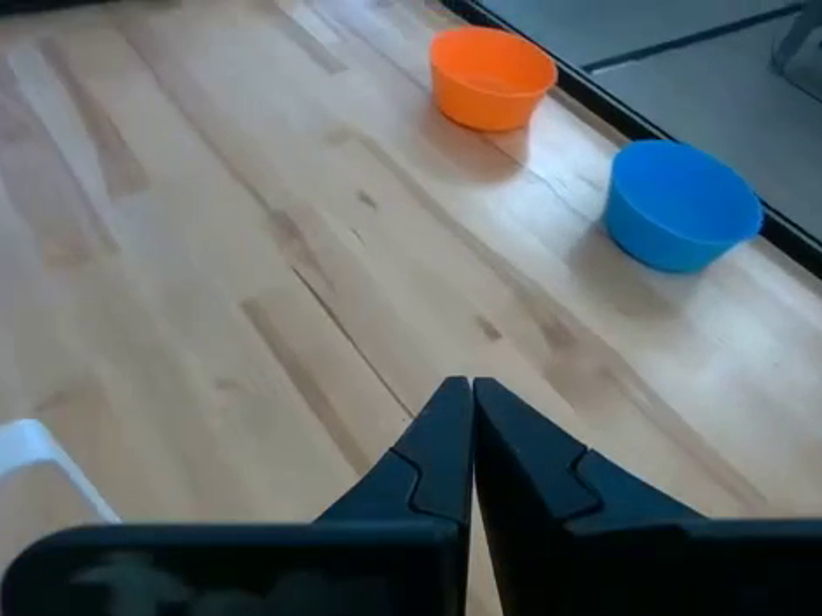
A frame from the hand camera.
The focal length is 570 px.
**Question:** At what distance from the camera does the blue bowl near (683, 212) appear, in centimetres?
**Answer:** approx. 47.4 cm

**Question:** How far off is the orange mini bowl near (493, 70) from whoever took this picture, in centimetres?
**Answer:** approx. 56.2 cm

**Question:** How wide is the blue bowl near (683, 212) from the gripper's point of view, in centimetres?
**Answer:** approx. 11.4 cm

